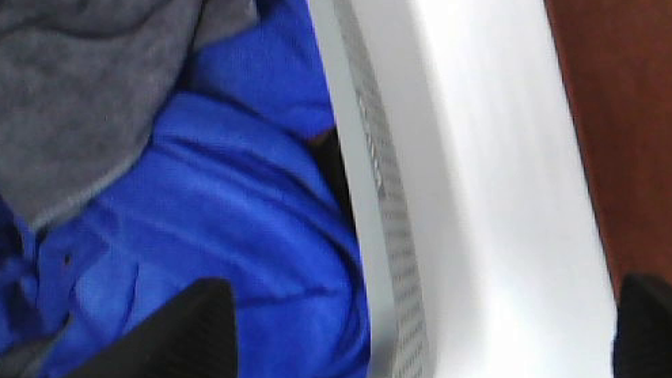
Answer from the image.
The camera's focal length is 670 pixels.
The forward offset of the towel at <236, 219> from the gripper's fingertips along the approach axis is 7.7 inches.
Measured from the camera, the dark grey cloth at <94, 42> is 14.6 inches away.
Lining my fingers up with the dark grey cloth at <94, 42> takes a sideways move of 7.0 inches to the left.
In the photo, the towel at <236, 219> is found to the left of the gripper.
